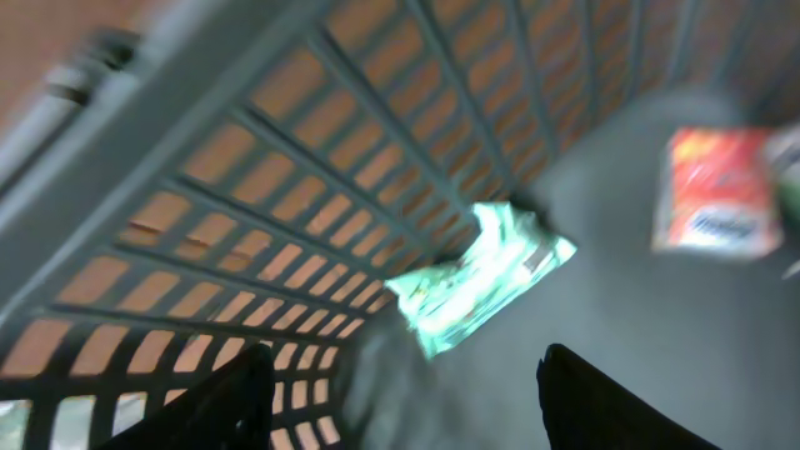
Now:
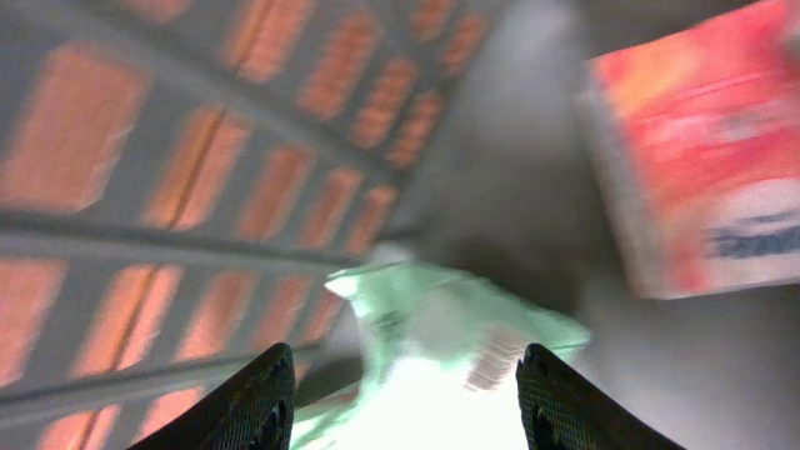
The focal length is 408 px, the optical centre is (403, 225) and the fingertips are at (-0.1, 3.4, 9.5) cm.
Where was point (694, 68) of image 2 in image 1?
[721, 145]
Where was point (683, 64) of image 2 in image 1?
[716, 142]
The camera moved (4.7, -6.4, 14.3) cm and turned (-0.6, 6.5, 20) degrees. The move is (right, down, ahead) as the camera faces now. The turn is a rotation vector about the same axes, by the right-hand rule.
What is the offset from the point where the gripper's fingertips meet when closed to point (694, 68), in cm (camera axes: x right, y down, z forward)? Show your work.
In image 1: (721, 145)
Lens distortion: small
With the camera's turn undone = (721, 145) rotated by (0.6, -6.5, -20) degrees = (611, 57)
Disparity in x = 611 - 694 = -83 px
Pixels from centre = 611 - 403 = 208 px
Depth = (focal length * move right - pixels from centre * move ahead) / disparity = (408 * 4.7 - 208 * 14.3) / (-83) = (1917.6 - 2974.4) / (-83) = -1056.8 / (-83) = 12.7 cm
Right of the camera ≈ 9.2 cm
Down from the camera ≈ -5.0 cm
From the fingertips = (right, down, depth) - fingertips = (9.2, -5.0, 12.7) - (-0.1, 3.4, 9.5) = (9.3, -8.4, 3.2) cm
Would closing now pinch that exact spot? no
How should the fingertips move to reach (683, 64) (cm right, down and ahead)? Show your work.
In image 1: (716, 142)
Lens distortion: small
With the camera's turn undone = (716, 142) rotated by (0.6, -6.5, -20) degrees = (606, 56)
Disparity in x = 606 - 683 = -77 px
Pixels from centre = 606 - 403 = 203 px
Depth = (focal length * move right - pixels from centre * move ahead) / disparity = (408 * 4.7 - 203 * 14.3) / (-77) = (1917.6 - 2902.9) / (-77) = -985.3 / (-77) = 12.8 cm
Right of the camera ≈ 9.0 cm
Down from the camera ≈ -5.1 cm
From the fingertips = (right, down, depth) - fingertips = (9.0, -5.1, 12.8) - (-0.1, 3.4, 9.5) = (9.1, -8.5, 3.3) cm
Would closing now pinch that exact spot? no
